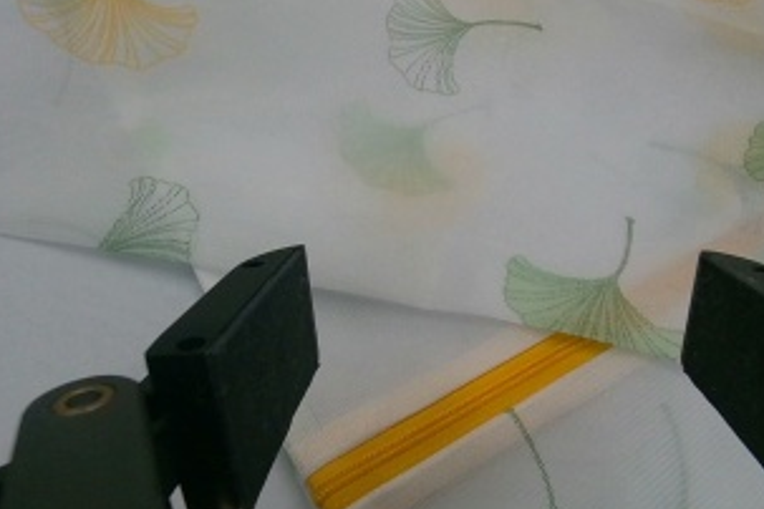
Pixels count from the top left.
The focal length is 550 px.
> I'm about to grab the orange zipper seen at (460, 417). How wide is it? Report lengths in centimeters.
I'd put it at 1.2 cm.
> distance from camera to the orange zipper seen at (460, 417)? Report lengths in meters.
It's roughly 0.144 m from the lens.
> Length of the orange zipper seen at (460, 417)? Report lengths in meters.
0.083 m.
